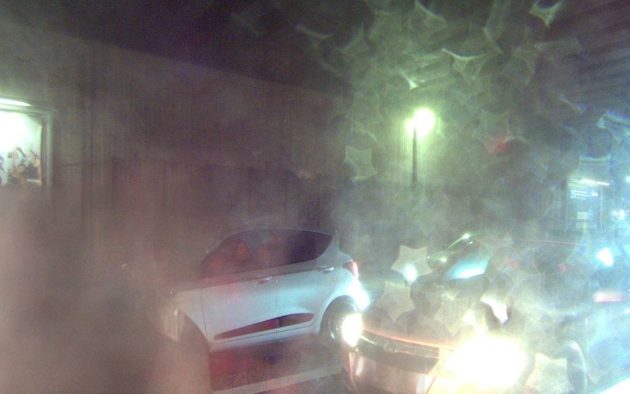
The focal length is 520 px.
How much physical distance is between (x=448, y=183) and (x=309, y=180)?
593cm

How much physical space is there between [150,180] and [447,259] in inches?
313

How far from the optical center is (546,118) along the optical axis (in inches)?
755

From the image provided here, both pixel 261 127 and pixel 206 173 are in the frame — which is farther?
pixel 261 127

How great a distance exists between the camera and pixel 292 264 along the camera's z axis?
599cm

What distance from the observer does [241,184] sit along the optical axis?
41.6 ft

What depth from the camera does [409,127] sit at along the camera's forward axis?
646 inches

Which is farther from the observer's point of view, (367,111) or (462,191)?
(462,191)

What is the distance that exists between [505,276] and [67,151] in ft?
28.0

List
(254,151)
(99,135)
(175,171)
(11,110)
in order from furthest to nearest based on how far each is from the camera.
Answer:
(254,151) → (175,171) → (99,135) → (11,110)

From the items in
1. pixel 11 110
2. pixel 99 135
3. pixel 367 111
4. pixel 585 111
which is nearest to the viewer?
pixel 11 110

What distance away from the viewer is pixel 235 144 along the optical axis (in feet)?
41.3

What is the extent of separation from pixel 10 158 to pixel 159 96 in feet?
10.0

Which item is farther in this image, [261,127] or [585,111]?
[585,111]

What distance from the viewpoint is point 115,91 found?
1093 cm

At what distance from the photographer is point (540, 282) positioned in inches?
196

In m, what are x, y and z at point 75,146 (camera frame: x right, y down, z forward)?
(-4.59, -0.92, 10.47)

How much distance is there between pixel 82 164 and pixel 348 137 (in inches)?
275

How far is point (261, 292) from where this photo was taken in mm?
5663

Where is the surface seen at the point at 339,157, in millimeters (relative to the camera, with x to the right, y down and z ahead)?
(718, -1048, 14589)

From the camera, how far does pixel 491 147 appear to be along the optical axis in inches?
759

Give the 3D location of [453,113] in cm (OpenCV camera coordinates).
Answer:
(507, -292, 1885)

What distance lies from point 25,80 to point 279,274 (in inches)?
275
